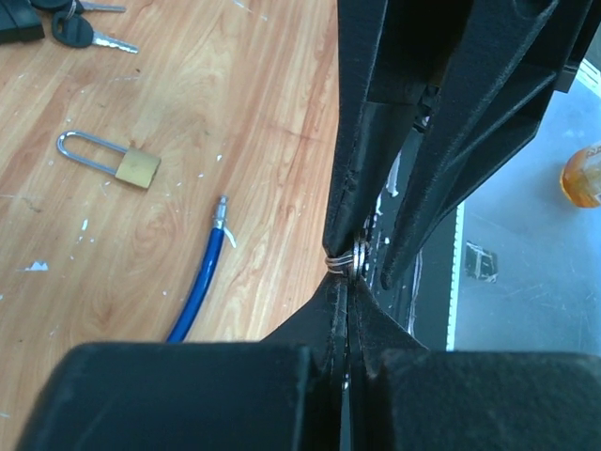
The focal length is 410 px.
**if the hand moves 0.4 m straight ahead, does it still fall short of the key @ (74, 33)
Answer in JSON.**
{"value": false}

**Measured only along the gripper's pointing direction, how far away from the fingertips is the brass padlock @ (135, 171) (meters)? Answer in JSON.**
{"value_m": 0.161}

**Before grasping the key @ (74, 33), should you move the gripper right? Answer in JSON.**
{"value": false}

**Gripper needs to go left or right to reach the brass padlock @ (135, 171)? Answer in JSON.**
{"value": "left"}

